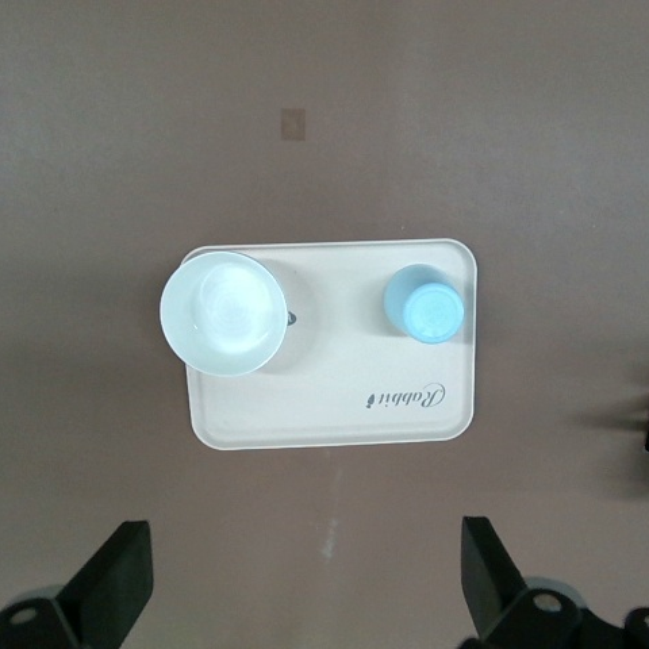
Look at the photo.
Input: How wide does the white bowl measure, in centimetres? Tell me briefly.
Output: My estimate is 11.7 centimeters.
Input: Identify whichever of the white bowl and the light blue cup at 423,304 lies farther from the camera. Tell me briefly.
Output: Looks like the white bowl.
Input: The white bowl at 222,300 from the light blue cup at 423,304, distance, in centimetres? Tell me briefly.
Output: Looks like 20.4 centimeters.
